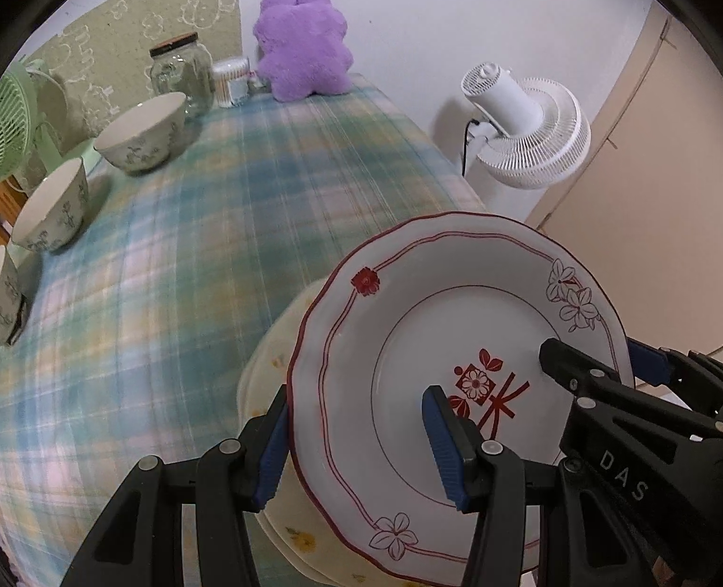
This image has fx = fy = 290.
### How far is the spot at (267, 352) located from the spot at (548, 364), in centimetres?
14.2 cm

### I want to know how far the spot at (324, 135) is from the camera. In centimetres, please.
30.5 cm

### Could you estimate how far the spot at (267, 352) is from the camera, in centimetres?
13.7 cm

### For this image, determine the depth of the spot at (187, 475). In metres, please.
0.061 m

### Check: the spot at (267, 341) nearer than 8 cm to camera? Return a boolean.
false

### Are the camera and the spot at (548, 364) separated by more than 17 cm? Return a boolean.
false

